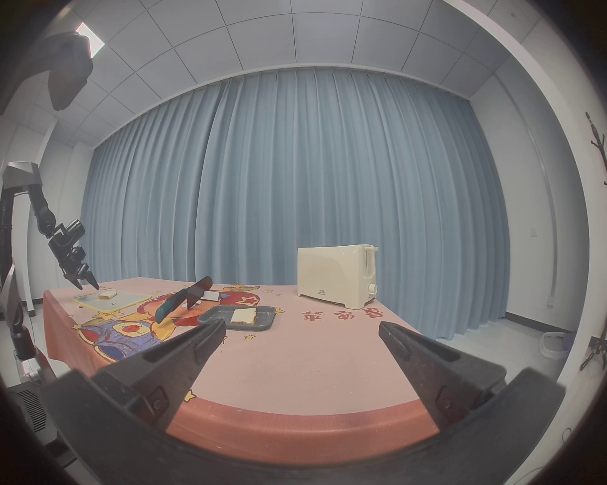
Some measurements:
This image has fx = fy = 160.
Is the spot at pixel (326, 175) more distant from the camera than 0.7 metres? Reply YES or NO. YES
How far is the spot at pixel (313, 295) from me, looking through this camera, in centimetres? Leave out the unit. 47.5
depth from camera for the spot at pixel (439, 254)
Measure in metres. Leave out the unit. 1.123
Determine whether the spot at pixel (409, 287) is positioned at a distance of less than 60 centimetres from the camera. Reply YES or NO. NO
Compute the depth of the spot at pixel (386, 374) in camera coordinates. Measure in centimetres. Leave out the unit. 15.1
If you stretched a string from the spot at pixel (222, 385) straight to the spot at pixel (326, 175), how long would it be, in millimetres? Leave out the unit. 1290
